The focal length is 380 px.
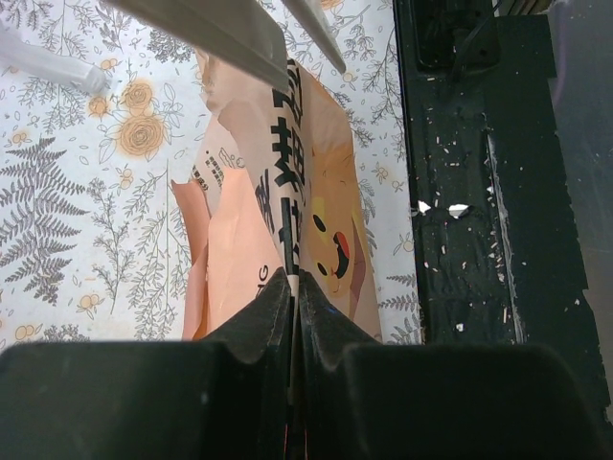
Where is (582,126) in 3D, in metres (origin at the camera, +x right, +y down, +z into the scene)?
(0.233, -0.088, 0.305)

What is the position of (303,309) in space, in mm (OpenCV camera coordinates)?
(1, 21, 103)

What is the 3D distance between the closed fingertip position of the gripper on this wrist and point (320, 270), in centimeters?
3.1

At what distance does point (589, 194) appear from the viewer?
0.292 meters

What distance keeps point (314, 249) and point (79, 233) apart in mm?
247

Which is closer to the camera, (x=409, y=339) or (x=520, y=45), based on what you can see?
(x=409, y=339)

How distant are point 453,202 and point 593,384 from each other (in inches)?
6.32

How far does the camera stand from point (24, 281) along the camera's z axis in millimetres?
319

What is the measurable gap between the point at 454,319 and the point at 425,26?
25.6 centimetres

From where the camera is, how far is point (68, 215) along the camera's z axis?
1.082 ft

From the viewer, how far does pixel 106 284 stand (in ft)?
1.023

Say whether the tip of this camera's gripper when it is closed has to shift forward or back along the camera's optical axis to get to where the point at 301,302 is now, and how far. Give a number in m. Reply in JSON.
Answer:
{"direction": "back", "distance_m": 0.040}

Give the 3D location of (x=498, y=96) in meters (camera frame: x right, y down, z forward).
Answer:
(0.171, -0.117, 0.318)

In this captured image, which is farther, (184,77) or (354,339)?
(184,77)

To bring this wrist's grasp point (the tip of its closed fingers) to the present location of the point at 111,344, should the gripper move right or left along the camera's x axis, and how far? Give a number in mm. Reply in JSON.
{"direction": "left", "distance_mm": 16}

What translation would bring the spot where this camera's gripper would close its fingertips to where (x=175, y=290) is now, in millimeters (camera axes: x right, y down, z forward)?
(-99, 29, 156)

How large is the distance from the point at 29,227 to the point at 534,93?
0.455 meters

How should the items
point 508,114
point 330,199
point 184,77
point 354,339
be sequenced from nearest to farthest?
1. point 354,339
2. point 330,199
3. point 508,114
4. point 184,77

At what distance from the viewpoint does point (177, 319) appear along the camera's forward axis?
0.983 feet

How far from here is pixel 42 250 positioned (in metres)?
0.324

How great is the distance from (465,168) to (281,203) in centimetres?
23.6

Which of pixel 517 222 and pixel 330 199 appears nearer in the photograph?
pixel 330 199

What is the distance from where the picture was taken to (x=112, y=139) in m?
0.343

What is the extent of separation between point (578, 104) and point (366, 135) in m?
0.178

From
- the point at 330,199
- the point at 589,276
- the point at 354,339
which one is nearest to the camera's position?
the point at 354,339

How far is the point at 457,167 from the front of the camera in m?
0.309

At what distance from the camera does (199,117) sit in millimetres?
339
